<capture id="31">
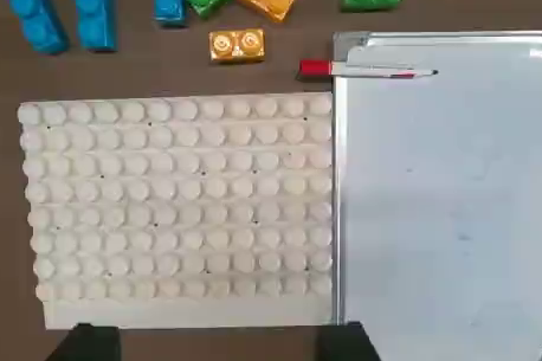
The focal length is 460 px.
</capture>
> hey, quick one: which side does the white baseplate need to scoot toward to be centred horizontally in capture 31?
Right
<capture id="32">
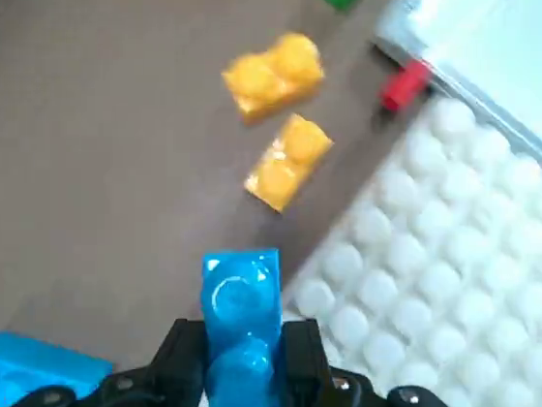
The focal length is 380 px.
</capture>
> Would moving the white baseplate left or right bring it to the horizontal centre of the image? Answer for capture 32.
Left
